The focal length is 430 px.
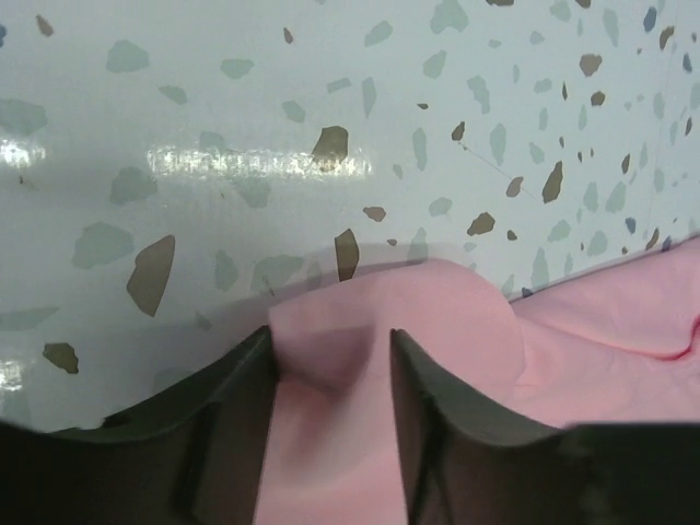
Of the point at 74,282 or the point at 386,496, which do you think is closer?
the point at 74,282

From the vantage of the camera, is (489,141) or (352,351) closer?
(352,351)

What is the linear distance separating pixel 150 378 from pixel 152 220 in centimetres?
5.5

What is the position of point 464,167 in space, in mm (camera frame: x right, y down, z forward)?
(51, -47, 203)

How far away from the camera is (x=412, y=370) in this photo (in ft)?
0.335

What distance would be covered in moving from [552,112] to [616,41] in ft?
0.226

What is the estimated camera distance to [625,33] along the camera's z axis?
249mm

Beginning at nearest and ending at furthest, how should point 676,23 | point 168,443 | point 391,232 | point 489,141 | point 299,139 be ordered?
1. point 168,443
2. point 299,139
3. point 391,232
4. point 489,141
5. point 676,23

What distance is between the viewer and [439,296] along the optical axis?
0.599 feet

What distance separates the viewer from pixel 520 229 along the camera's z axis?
23.0 centimetres

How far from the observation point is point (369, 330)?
0.559 feet

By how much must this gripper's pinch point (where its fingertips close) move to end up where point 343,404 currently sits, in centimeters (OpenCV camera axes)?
(0.3, 3.1, 2.3)

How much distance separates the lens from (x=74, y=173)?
12.6 centimetres

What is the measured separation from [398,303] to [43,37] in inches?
5.61

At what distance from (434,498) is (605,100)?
261mm

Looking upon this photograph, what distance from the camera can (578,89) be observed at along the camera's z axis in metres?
0.236

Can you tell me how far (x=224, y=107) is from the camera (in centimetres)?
14.4

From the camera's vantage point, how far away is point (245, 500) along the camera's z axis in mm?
103

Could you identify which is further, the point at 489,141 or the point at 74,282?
the point at 489,141

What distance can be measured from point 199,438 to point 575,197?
24.7 cm

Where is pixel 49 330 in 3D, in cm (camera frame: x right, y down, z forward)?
(-9.4, 2.0, 12.9)

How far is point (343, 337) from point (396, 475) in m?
0.078

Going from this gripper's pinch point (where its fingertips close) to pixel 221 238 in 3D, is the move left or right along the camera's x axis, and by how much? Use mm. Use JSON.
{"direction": "left", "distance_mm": 40}

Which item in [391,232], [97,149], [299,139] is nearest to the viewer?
[97,149]

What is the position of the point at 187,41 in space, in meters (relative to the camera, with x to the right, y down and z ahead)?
(-0.054, -0.072, 0.135)

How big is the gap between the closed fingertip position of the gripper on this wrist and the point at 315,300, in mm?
21

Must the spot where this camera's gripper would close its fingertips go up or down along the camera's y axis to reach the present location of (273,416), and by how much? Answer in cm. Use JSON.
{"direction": "down", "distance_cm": 3.5}
